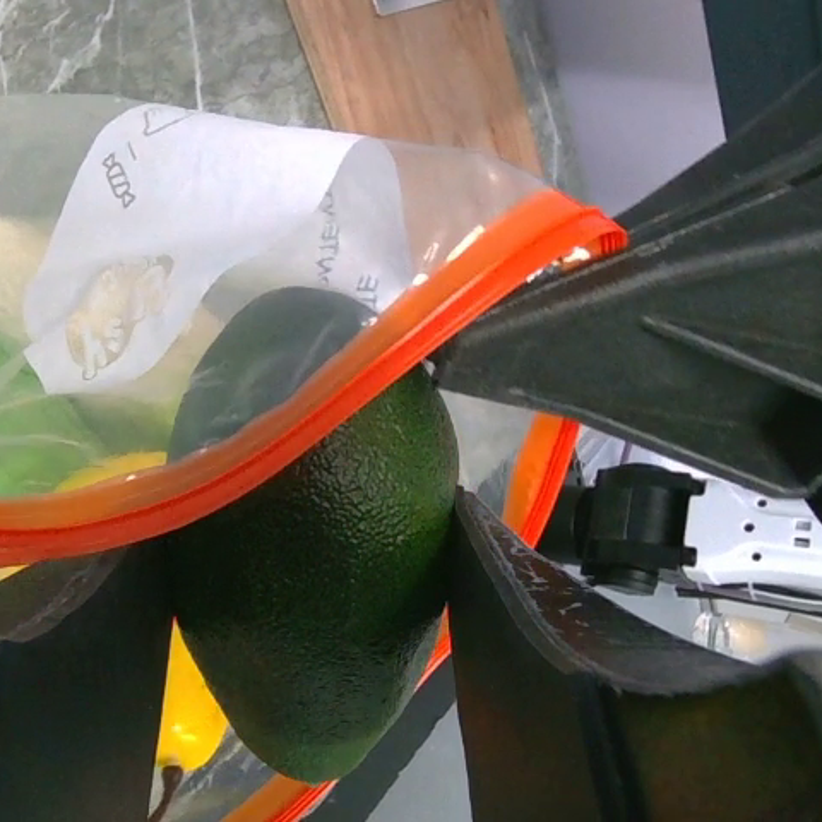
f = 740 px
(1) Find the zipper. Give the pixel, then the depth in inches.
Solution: 312,430, 4.2 inches
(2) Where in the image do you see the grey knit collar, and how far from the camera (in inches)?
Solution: I can't find the grey knit collar in this picture.
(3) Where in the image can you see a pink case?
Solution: The camera can't see the pink case from here.
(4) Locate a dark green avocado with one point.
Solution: 321,567
